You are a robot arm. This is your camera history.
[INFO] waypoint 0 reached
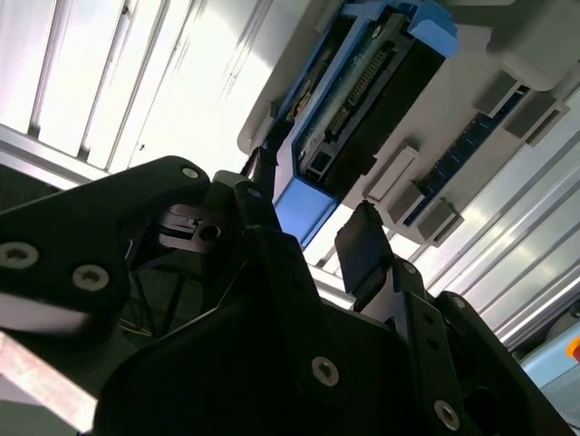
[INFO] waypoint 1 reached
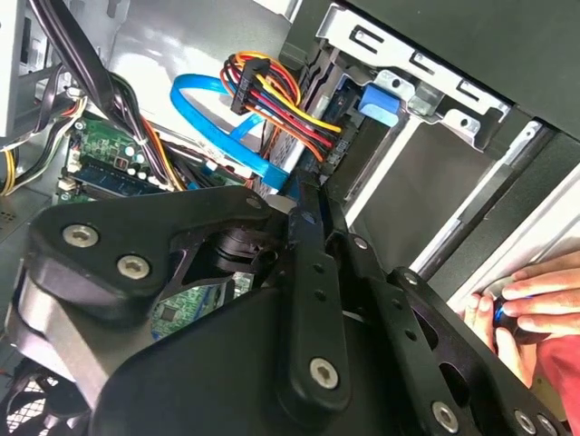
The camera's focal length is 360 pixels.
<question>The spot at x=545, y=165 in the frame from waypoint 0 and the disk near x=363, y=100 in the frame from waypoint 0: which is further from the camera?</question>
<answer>the spot at x=545, y=165 in the frame from waypoint 0</answer>
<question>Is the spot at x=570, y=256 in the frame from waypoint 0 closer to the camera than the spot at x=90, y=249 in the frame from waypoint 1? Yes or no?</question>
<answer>no</answer>
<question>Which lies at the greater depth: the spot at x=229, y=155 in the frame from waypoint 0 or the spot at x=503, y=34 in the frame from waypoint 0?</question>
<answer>the spot at x=229, y=155 in the frame from waypoint 0</answer>
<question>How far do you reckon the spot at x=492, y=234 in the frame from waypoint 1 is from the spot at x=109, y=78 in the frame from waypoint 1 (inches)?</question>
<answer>8.0 inches</answer>
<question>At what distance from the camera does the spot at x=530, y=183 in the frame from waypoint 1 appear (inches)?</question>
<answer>6.0 inches</answer>
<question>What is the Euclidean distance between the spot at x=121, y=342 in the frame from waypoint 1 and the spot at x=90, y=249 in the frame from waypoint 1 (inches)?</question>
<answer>0.7 inches</answer>
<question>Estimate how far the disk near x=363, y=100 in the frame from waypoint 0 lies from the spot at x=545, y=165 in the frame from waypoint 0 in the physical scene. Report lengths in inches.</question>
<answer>10.9 inches</answer>
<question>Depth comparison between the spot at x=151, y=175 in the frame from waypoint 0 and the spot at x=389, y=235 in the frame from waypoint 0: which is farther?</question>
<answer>the spot at x=389, y=235 in the frame from waypoint 0</answer>
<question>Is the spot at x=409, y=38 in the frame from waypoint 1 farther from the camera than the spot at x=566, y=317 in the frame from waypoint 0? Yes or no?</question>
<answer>no</answer>
